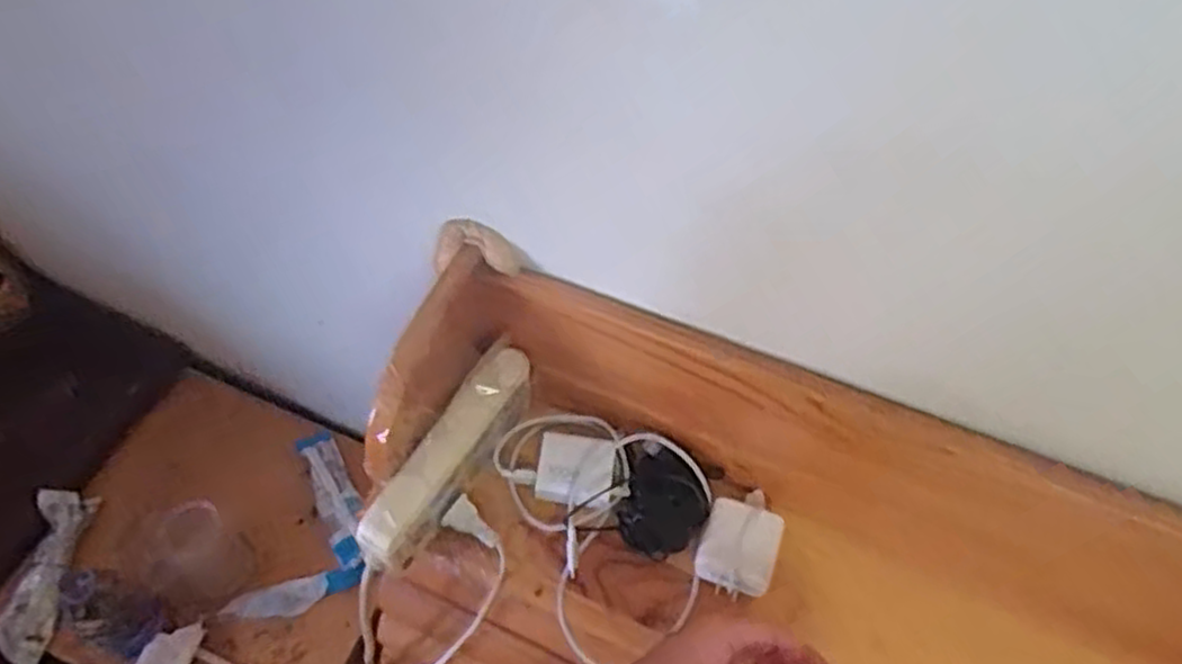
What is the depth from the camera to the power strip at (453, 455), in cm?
57.8
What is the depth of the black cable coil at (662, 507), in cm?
61.8
